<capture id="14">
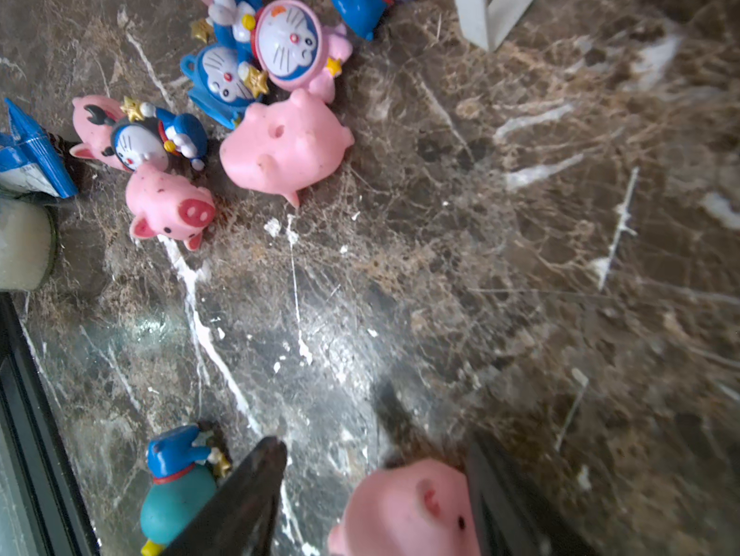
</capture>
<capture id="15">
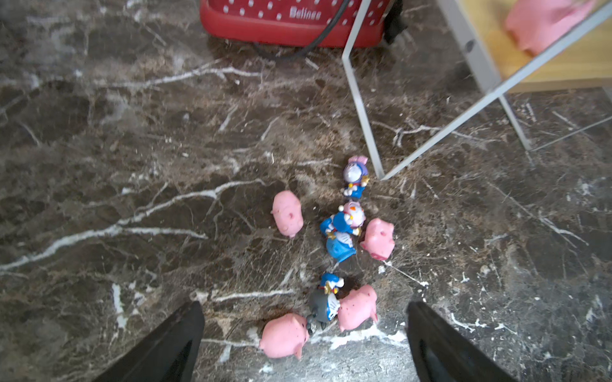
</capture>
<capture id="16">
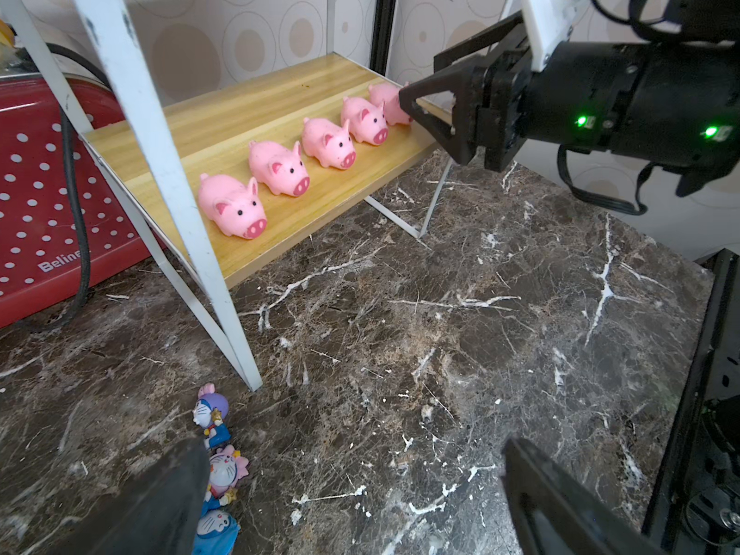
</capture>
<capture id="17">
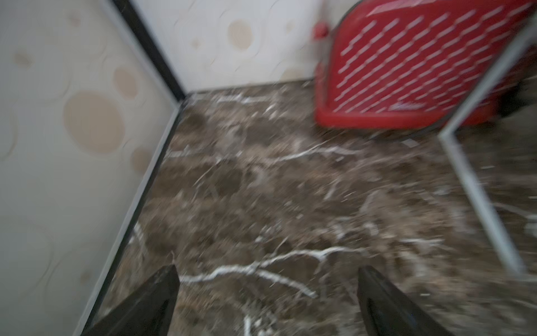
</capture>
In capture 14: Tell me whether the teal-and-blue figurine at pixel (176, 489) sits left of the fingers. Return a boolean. true
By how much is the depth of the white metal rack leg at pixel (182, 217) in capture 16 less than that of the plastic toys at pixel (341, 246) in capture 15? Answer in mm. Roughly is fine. 86 millimetres
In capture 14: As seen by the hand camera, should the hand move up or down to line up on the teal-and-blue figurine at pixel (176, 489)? down
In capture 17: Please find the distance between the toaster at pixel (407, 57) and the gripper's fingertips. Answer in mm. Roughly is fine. around 298 millimetres
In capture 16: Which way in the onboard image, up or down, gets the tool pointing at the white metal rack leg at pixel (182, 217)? up
